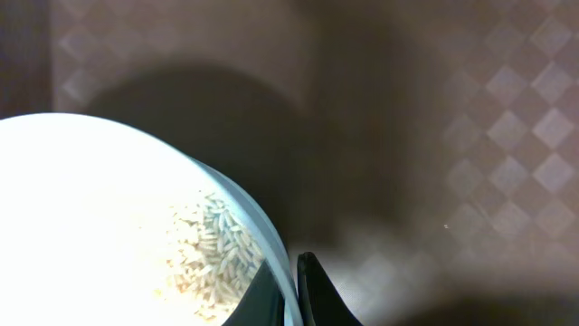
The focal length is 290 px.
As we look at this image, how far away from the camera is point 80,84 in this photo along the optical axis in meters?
0.117

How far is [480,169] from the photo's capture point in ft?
0.372

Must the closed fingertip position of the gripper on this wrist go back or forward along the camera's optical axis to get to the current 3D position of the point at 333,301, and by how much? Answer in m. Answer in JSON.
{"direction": "back", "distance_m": 0.032}

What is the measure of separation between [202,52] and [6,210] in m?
0.086

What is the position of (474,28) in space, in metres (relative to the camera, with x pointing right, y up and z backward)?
(0.070, 0.052, -0.112)

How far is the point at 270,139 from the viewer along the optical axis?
11.5cm

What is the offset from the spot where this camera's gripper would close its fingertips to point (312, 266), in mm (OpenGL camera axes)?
(7, 6, 16)

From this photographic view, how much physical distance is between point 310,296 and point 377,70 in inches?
3.42

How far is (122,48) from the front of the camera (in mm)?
116

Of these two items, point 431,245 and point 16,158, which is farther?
point 431,245

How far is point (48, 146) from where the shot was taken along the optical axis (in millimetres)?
93

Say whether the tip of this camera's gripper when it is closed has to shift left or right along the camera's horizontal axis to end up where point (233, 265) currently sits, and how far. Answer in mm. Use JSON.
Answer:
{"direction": "left", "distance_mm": 21}

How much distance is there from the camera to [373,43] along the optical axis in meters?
0.114

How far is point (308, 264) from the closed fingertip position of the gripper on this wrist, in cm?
1.7

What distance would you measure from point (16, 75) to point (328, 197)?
13.3cm

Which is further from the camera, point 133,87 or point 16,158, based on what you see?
point 133,87

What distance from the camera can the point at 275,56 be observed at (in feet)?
0.376

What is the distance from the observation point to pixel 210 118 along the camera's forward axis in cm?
11.6

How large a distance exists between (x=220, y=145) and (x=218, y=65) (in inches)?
1.23

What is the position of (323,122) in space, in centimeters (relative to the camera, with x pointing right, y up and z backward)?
(1.2, 1.6, -11.5)

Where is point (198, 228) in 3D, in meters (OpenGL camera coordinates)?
(-0.035, -0.024, -0.109)

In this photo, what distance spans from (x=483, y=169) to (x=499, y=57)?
1.72 inches

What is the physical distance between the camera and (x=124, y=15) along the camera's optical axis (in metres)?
0.116

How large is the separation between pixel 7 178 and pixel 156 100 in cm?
5.3

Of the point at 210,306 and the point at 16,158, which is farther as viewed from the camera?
the point at 210,306
